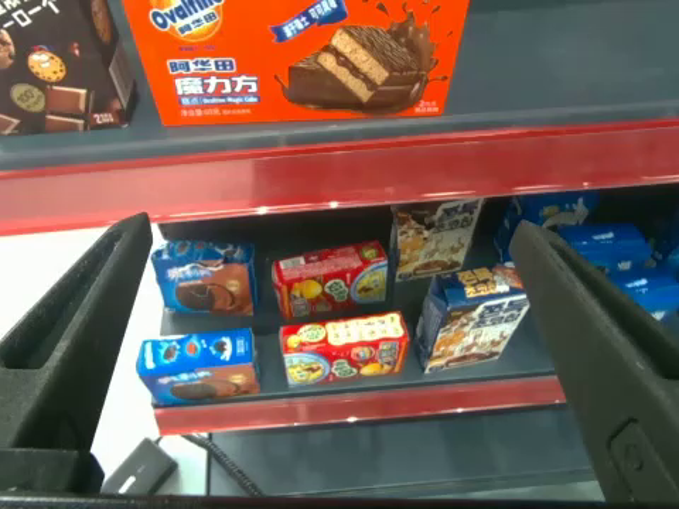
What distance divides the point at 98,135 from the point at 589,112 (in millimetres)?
271

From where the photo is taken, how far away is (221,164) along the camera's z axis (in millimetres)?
240

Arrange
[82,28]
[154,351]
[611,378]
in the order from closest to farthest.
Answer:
1. [611,378]
2. [82,28]
3. [154,351]

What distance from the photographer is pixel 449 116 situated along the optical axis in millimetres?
262

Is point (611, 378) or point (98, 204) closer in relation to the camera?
point (611, 378)

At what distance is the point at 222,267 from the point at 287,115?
311 mm

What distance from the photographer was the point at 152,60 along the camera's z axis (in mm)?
223

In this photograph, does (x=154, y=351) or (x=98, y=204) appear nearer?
(x=98, y=204)

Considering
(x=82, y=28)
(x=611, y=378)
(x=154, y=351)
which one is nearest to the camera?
(x=611, y=378)

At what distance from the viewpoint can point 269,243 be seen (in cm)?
61.6

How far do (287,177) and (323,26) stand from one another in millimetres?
75

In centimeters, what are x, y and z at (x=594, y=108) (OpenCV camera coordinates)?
(14.3, -8.2, 27.6)

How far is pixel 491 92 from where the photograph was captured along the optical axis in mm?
279

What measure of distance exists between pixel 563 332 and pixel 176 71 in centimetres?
21.0

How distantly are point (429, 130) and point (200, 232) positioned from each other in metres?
0.403

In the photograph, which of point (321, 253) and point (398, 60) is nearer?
point (398, 60)

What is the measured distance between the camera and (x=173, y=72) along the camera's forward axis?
0.752 ft

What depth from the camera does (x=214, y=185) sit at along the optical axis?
245mm

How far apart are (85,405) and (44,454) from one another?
2.6 cm

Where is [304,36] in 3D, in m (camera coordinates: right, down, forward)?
(-0.016, -0.104, 0.221)

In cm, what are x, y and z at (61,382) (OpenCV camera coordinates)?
(-4.7, 2.2, 7.5)

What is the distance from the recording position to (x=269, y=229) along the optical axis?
614 mm

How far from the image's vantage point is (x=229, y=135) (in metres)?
0.247
